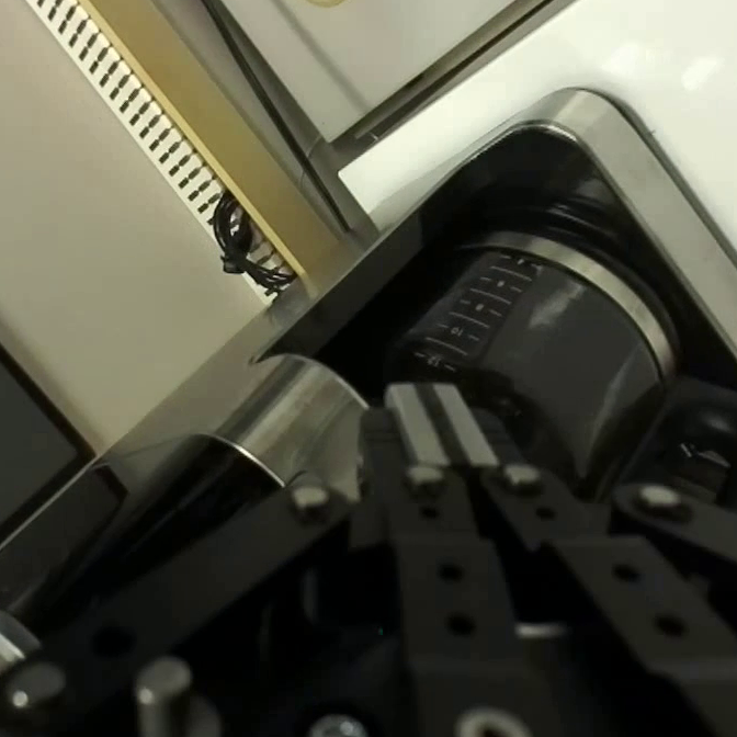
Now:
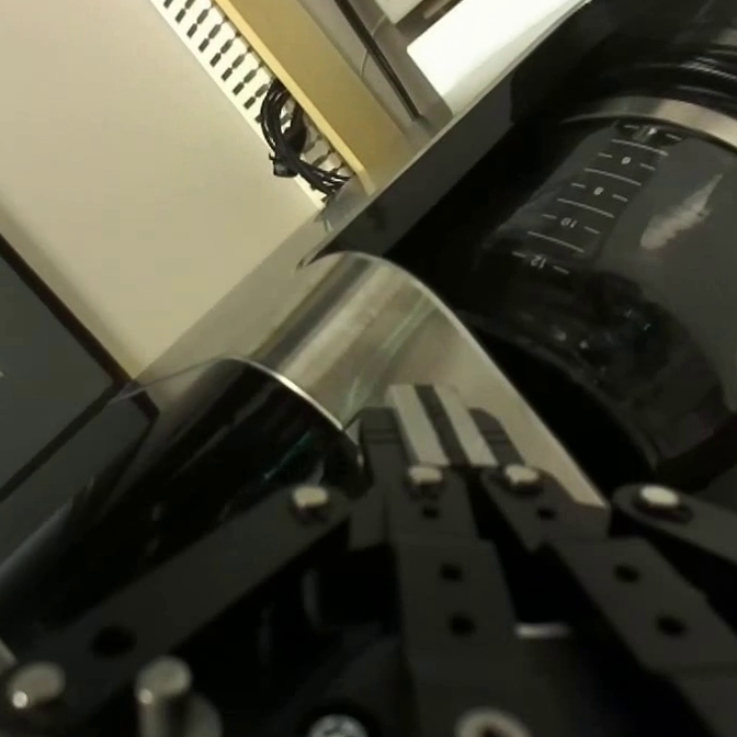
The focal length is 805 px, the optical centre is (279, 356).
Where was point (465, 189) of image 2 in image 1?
[381, 301]
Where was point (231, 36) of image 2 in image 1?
[189, 152]
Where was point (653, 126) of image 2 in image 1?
[522, 257]
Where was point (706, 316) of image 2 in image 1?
[562, 404]
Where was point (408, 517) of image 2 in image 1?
on the gripper
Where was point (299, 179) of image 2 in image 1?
[246, 275]
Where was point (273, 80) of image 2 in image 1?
[224, 190]
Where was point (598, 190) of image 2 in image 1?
[479, 306]
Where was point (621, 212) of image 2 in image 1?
[499, 324]
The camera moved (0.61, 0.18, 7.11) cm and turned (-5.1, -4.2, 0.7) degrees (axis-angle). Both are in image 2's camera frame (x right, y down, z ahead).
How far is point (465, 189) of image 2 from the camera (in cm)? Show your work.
Match in image 1: (381, 301)
Lens distortion: small
Without the rotation = (381, 301) rotated by (5.1, 4.2, -0.7) degrees = (442, 226)
Shift in y = 226 - 189 = 37 px
Pixels from centre = 226 - 356 = -130 px
Depth = (focal length * move down - pixels from centre * move ahead) / shift = (805 * 0.18 - (-130) * 7.11) / 37 = (144.9 - (-924.3)) / 37 = 1069.2 / 37 = 28.9 cm
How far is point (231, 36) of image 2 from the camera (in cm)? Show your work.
Match in image 1: (189, 152)
Lens distortion: small
Without the rotation = (189, 152) rotated by (5.1, 4.2, -0.7) degrees = (244, 76)
Shift in y = 76 - 36 = 40 px
Pixels from centre = 76 - 356 = -280 px
Depth = (focal length * move down - pixels from centre * move ahead) / shift = (805 * 0.18 - (-280) * 7.11) / 40 = (144.9 - (-1990.8)) / 40 = 2135.7 / 40 = 53.4 cm
